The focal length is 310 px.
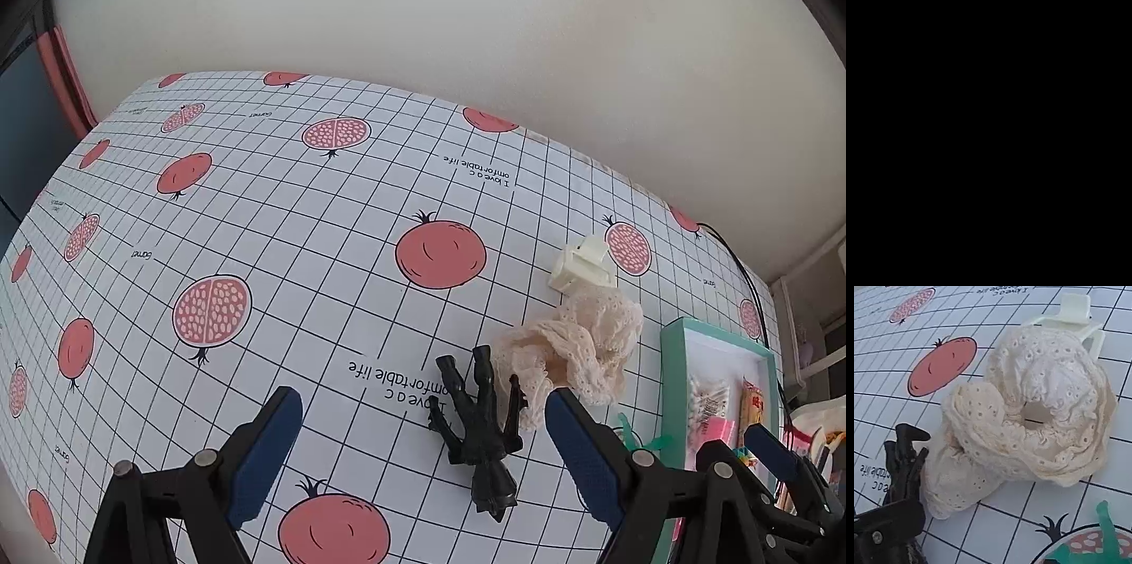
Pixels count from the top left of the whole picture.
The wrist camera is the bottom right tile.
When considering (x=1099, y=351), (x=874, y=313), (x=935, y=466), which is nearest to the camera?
(x=935, y=466)

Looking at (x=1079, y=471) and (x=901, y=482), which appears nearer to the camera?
(x=1079, y=471)

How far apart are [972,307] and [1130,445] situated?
229mm

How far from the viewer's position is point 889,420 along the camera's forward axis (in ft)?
0.863

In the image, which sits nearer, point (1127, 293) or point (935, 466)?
point (935, 466)

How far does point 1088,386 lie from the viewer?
143 mm

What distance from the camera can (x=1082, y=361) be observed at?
0.464ft

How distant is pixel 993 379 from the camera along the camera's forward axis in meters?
0.172

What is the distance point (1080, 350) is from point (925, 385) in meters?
0.159

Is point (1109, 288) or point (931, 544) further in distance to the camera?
point (1109, 288)

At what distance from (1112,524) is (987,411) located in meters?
0.081

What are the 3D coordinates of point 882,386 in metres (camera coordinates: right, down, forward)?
(-0.116, -0.043, 0.303)

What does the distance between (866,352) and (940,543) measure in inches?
11.77

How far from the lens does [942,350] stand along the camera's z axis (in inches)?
11.16

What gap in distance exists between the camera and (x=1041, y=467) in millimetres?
145

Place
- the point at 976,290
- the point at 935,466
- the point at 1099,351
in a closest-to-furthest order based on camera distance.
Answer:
1. the point at 935,466
2. the point at 1099,351
3. the point at 976,290

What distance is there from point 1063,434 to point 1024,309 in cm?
15.4

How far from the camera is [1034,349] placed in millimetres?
143

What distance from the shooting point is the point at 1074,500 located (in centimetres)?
15.0

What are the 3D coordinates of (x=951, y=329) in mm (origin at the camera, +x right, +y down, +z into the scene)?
(-46, -96, 299)

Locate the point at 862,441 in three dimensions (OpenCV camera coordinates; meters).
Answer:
(-0.125, 0.009, 0.271)

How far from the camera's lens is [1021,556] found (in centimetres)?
14.7

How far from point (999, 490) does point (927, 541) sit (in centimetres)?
5.7
